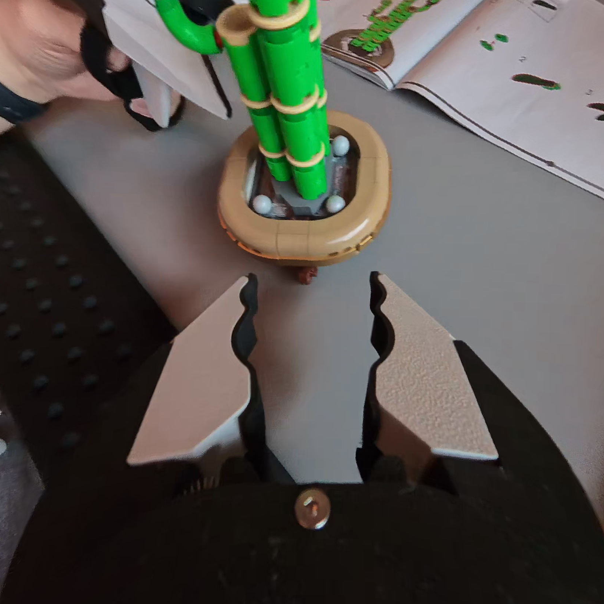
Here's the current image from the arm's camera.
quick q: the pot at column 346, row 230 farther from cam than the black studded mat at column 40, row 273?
No
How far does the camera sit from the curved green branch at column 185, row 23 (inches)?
The camera is 4.1 inches from the curved green branch at column 185, row 23.
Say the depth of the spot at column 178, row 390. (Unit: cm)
Its depth is about 7.8 centimetres.
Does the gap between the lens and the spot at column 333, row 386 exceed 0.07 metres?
Yes
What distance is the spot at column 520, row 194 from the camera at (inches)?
Maybe 7.7 inches.
